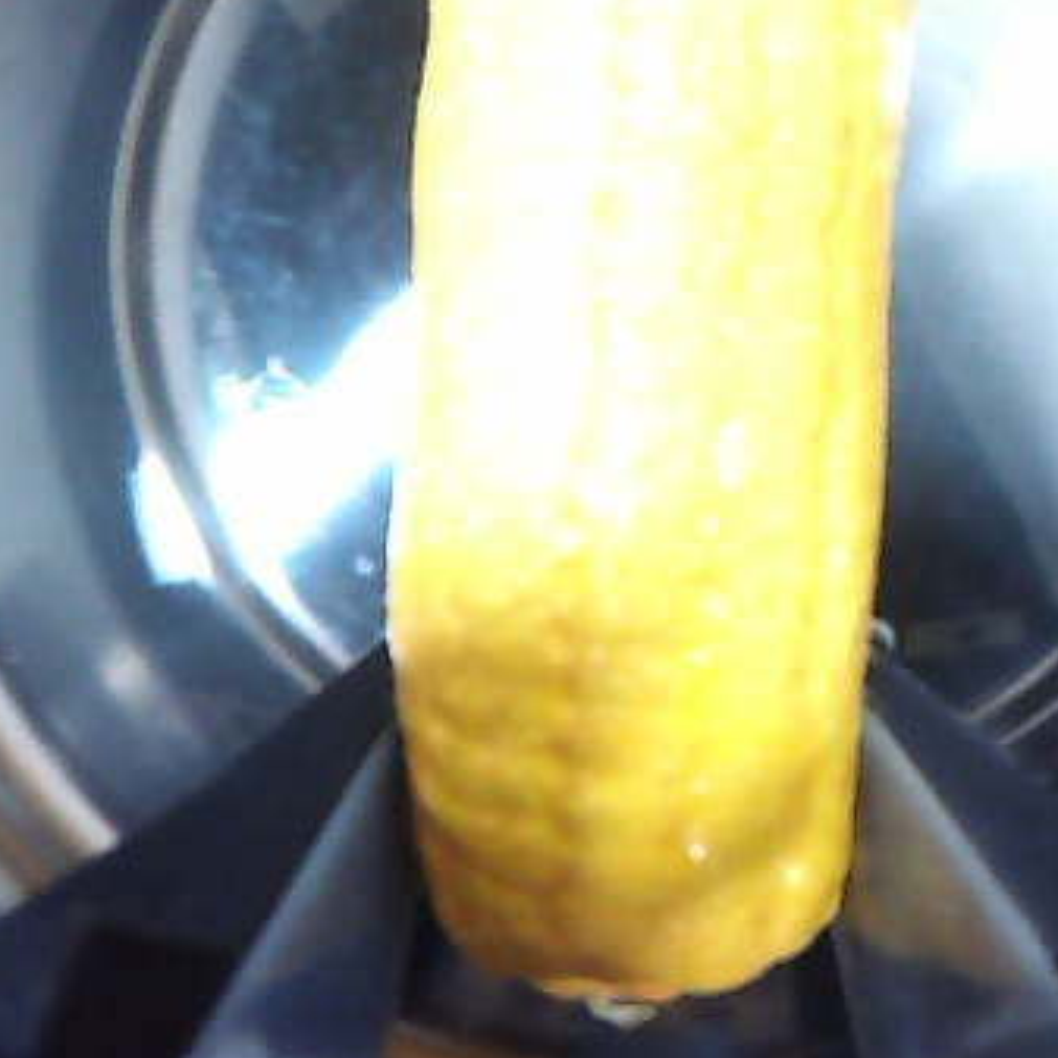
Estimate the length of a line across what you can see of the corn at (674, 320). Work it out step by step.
True size ≈ 3.6 cm
Edges: (414, 306), (888, 332)
Size in the image = √((888 − 414)² + (332 − 306)²) = 475 px
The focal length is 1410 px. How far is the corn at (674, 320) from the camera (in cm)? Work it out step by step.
Distance from the camera = focal length × true size ÷ size in the image = 1410 × 3.6 ÷ 475 = 10.7 cm
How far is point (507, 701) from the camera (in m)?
0.102
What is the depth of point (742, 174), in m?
0.099
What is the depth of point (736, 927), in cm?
10.6
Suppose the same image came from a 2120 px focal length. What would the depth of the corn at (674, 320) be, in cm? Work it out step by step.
Distance from the camera = focal length × true size ÷ size in the image = 2120 × 3.6 ÷ 475 = 16.1 cm
